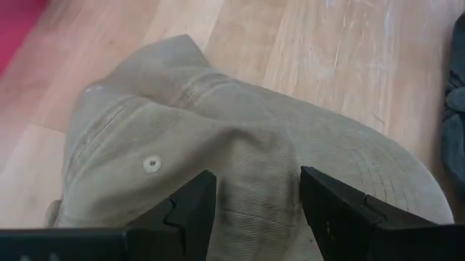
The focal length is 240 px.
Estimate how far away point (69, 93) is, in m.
0.162
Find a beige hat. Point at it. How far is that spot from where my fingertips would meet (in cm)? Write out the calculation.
Where the fingertips would meet: at (256, 173), depth: about 11.0 cm
Beige hat: at (170, 115), depth: about 11.5 cm
Ahead = object depth - fingertip depth = 11.5 - 11.0 = 0.5 cm
Right of the fingertips: about -4.1 cm
Down from the fingertips: about -2.7 cm
Total distance = sqrt(ahead^2 + right^2 + down^2) = sqrt(0.5^2 + (-4.1)^2 + (-2.7)^2) = 4.9 cm
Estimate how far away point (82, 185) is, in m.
0.108
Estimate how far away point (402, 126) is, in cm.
16.6
